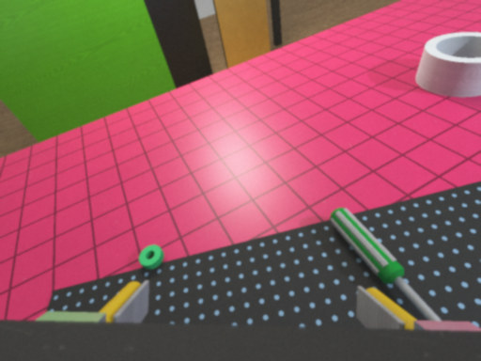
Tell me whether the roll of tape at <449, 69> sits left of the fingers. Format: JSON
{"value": false}
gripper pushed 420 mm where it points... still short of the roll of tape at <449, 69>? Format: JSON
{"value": false}
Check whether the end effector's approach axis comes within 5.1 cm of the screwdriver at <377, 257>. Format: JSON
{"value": false}
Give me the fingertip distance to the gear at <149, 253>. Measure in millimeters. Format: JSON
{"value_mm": 185}
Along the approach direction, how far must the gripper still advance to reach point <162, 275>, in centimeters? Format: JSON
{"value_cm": 14.1}
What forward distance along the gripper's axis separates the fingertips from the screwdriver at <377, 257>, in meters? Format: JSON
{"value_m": 0.094}
